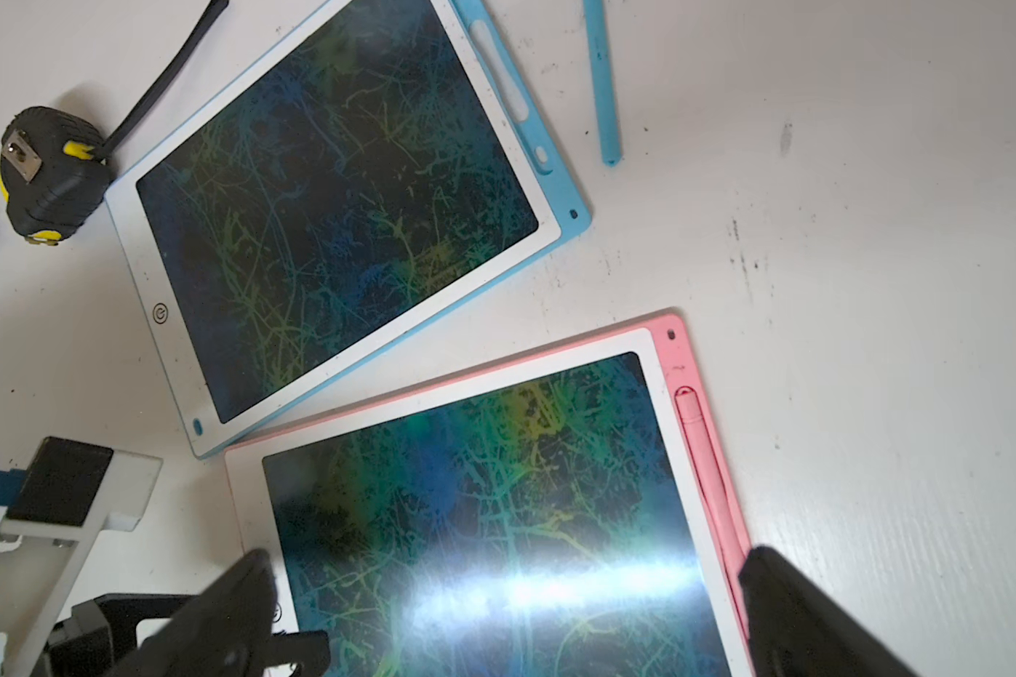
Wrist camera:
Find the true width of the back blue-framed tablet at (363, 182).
187 mm
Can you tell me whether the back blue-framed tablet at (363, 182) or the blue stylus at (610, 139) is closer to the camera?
The blue stylus
